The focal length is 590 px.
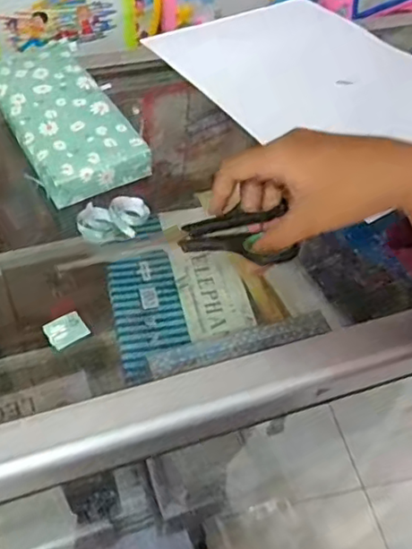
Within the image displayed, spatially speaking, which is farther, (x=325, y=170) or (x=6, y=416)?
(x=6, y=416)

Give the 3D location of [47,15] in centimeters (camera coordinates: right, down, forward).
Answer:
(-20.7, -33.9, 73.1)

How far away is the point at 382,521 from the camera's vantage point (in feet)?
4.335

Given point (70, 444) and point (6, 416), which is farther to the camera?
point (6, 416)

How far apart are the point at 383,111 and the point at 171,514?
15.38 inches

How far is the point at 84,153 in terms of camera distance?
438 millimetres

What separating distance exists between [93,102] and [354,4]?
64.2cm

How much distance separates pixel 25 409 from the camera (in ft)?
1.544

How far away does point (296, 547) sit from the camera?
1323mm

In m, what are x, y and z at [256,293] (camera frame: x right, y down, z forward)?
(0.055, 0.018, 0.665)

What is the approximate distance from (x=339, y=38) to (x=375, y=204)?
340 mm

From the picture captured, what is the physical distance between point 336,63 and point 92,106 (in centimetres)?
25.9

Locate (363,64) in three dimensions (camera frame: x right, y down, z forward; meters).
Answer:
(0.154, -0.206, 0.565)

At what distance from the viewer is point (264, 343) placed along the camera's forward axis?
0.537m

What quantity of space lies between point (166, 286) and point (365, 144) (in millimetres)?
370

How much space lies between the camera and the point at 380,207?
0.326m

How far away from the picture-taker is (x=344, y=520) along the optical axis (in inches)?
52.58

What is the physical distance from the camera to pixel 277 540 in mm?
1333

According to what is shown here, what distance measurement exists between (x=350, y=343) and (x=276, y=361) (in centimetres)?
5.1

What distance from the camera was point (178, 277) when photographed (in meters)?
0.680
